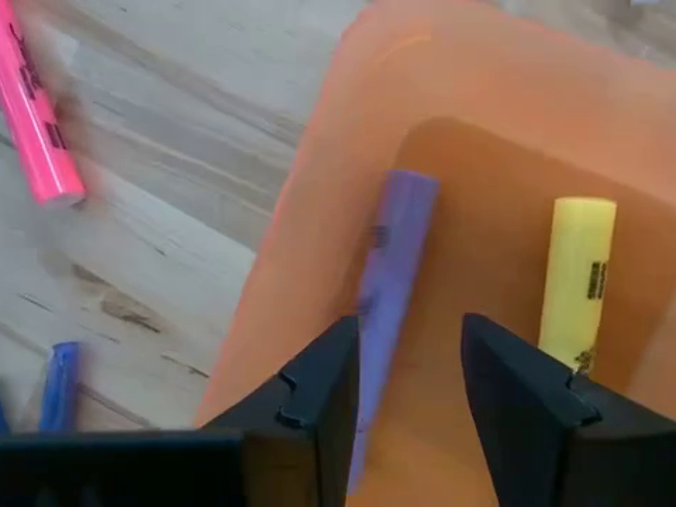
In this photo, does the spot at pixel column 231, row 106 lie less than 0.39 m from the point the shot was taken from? Yes.
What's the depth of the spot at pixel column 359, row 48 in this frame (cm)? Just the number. 17
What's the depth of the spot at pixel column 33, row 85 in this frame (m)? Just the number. 0.20
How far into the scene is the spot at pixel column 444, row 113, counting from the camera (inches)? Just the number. 6
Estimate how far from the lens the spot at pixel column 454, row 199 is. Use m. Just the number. 0.16
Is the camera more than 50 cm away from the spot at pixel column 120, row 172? No.
